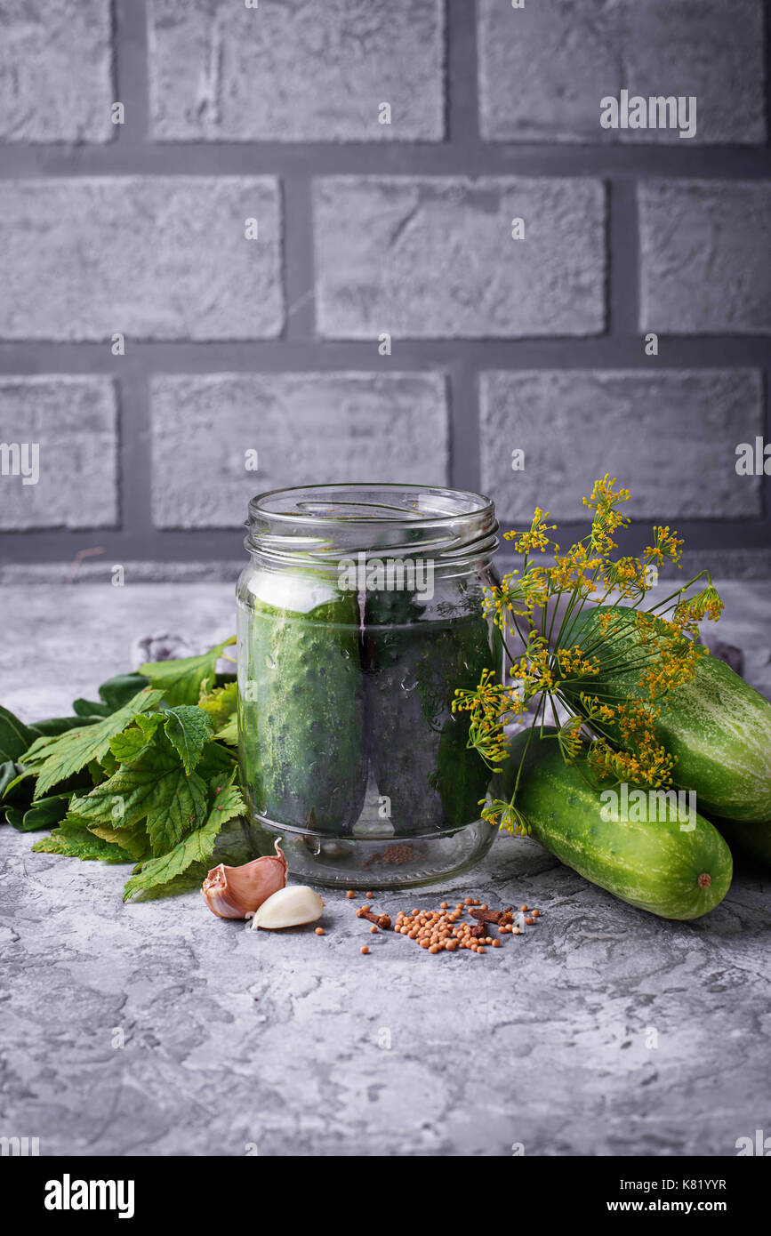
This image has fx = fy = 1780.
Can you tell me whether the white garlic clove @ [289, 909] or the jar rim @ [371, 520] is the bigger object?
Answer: jar rim
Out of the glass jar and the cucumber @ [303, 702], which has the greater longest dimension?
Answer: glass jar
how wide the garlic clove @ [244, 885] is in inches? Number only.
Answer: 0.6
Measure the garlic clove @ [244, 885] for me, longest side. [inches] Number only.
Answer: 1.1
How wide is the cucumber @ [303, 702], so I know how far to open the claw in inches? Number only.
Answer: 1.5
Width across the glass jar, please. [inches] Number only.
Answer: 3.1
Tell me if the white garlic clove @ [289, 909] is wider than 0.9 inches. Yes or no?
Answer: no
